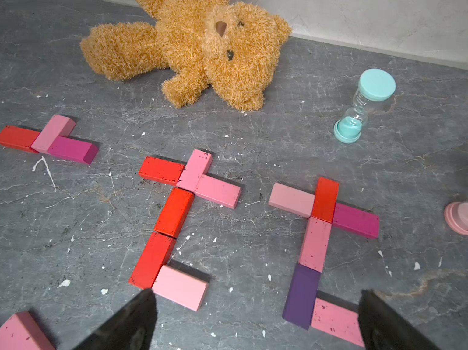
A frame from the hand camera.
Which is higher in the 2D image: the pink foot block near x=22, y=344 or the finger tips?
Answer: In the 2D image, the finger tips appear higher than the pink foot block near x=22, y=344.
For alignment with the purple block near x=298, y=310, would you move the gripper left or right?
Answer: Right, that's it.
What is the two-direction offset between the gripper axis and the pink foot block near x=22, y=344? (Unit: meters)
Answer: Go 0.258 meters to the left and 0.157 meters down.
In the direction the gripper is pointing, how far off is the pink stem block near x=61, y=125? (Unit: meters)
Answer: The pink stem block near x=61, y=125: 0.263 meters.
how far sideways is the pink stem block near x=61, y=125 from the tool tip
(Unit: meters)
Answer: 0.319 meters to the left or so.
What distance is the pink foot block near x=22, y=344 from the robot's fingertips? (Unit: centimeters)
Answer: Close to 30.8 centimeters.
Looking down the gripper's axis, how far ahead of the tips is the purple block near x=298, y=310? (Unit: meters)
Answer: Looks like 0.087 meters.
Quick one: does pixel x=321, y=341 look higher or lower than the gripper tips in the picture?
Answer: In the picture, pixel x=321, y=341 appears lower than the gripper tips.
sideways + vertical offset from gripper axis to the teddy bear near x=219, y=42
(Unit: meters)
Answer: The sideways and vertical offset from the gripper's axis to the teddy bear near x=219, y=42 is 0.059 meters to the left and 0.124 meters up.
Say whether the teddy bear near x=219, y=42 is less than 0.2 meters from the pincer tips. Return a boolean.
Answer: false
